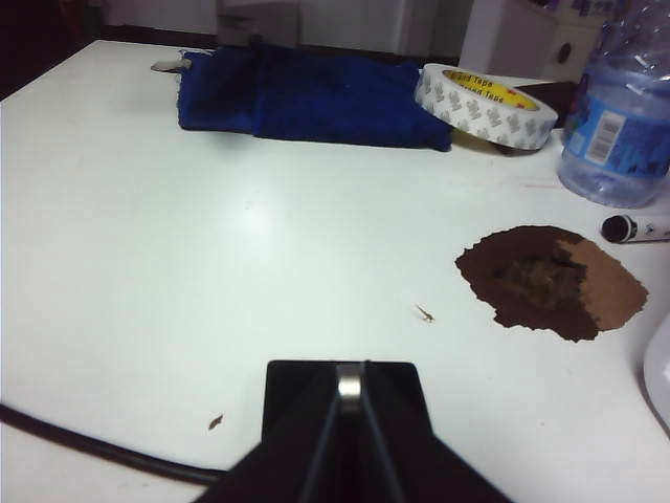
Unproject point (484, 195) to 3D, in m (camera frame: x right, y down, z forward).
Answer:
(0.094, -0.036, 0.312)

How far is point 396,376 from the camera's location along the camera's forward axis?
0.520 ft

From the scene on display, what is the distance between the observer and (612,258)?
0.884ft

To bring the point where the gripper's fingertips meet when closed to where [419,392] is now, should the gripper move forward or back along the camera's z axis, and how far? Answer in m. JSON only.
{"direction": "forward", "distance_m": 0.060}

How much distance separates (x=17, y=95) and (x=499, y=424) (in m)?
0.415

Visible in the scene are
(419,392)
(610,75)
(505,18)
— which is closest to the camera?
(419,392)

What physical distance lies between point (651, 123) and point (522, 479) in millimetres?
236

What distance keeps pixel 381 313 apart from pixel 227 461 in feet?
0.292

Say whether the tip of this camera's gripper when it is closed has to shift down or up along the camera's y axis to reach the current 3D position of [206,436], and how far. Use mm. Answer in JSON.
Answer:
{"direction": "down", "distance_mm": 22}

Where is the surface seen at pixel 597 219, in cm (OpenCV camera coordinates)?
(16.3, -2.0, 30.5)

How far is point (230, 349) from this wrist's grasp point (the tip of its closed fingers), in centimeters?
9.2

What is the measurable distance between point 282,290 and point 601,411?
0.136 meters

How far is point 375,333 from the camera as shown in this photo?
198 mm

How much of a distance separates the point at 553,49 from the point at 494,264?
1.559m

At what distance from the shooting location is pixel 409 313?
21.0 cm

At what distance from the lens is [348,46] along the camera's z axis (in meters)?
3.595

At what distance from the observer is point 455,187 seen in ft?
1.044

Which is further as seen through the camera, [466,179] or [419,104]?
[419,104]

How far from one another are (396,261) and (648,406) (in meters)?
0.120

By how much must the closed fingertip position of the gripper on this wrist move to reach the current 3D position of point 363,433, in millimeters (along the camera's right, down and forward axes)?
(13, -7, -16)

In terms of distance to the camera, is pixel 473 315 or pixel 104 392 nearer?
pixel 104 392

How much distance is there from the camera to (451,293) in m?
0.225

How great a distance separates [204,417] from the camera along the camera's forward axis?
0.514 ft

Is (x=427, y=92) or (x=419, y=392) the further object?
(x=427, y=92)

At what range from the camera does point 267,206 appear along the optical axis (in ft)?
0.901

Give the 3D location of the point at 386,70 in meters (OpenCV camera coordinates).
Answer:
(0.044, -0.174, 0.462)

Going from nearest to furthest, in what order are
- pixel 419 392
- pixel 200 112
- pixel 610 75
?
pixel 419 392
pixel 610 75
pixel 200 112
